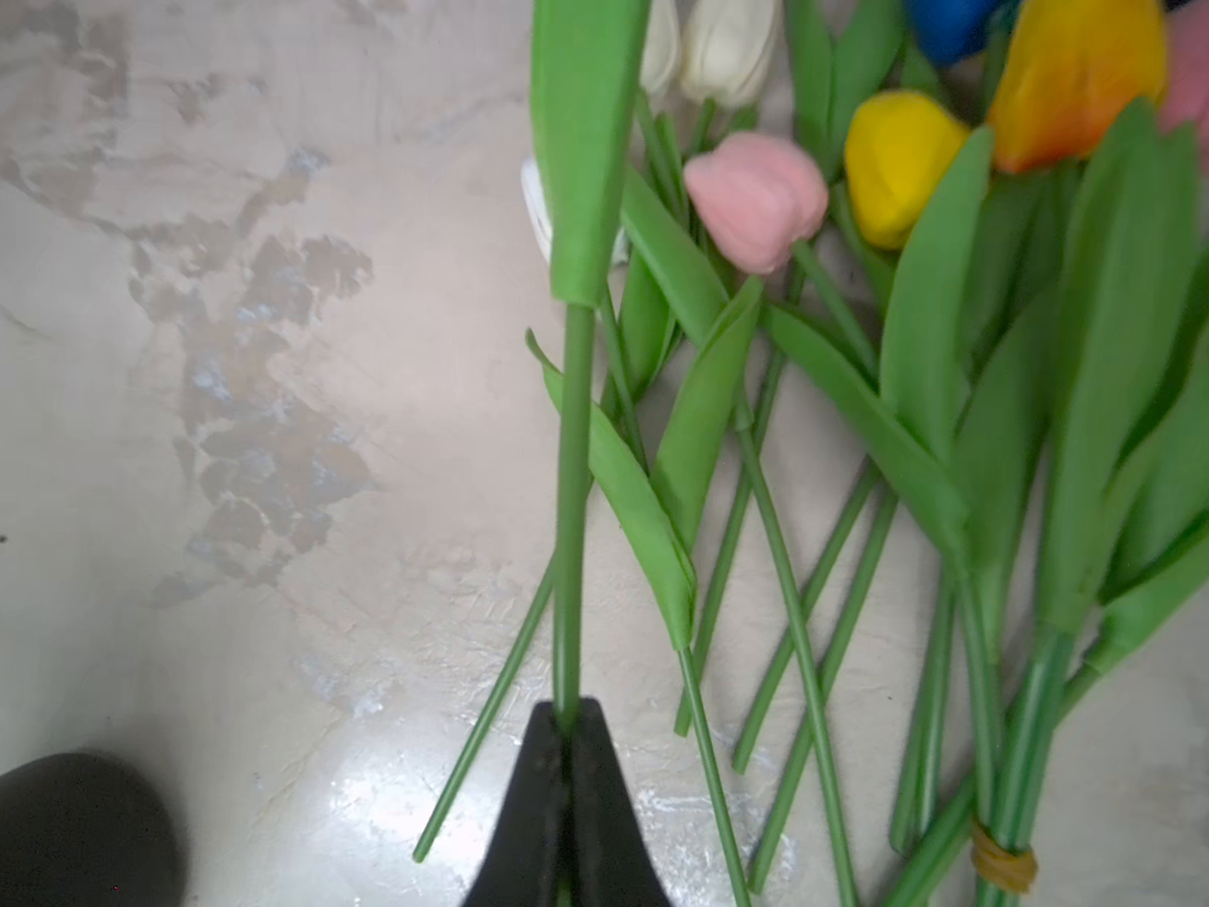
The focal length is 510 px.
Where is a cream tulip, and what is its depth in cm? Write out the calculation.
Pixel: (731, 29)
Opposite edges: (683, 46), (771, 56)
Span in the image = √((771 - 683)² + (56 - 46)²) = 89 px
Real span ≈ 3.0 cm
Depth = focal length × real span / span in the image = 510 × 3.0 / 89 = 17.2 cm
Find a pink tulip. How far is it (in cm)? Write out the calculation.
Pixel: (756, 184)
Opposite edges: (725, 139), (790, 245)
Span in the image = √((790 - 725)² + (245 - 139)²) = 124 px
Real span ≈ 4.0 cm
Depth = focal length × real span / span in the image = 510 × 4.0 / 124 = 16.5 cm
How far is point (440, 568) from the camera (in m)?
0.207
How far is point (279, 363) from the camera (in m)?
0.228
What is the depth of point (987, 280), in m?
0.154
